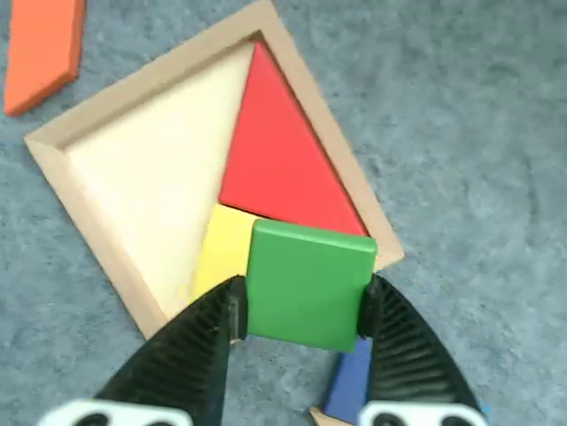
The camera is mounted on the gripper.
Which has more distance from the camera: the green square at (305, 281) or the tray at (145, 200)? The tray.
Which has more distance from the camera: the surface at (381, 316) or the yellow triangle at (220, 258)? The yellow triangle at (220, 258).
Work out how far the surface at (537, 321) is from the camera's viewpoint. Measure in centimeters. 18.4 cm.
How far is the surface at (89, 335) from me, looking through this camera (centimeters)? 18.7 cm.
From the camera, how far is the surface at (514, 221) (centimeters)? 17.9 cm.
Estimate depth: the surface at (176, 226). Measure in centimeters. 18.0 cm.
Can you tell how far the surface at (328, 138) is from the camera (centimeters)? 16.8 cm.
